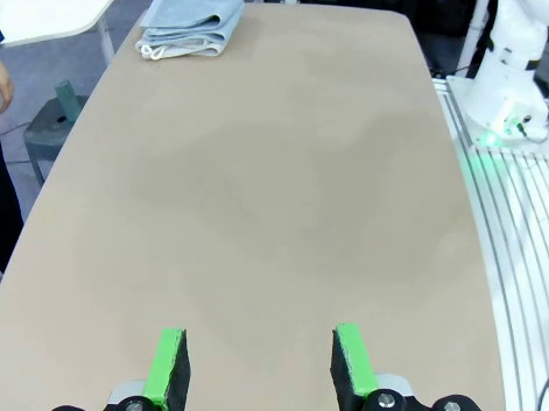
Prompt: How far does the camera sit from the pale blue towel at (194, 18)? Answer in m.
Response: 0.756 meters.

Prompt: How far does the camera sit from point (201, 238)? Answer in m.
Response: 0.495 meters.

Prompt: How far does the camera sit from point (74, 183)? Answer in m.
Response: 0.553 meters.

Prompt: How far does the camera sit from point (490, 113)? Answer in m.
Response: 0.795 meters.

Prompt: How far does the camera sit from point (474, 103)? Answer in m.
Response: 0.822 meters.

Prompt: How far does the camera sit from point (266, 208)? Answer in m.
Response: 0.523 meters.

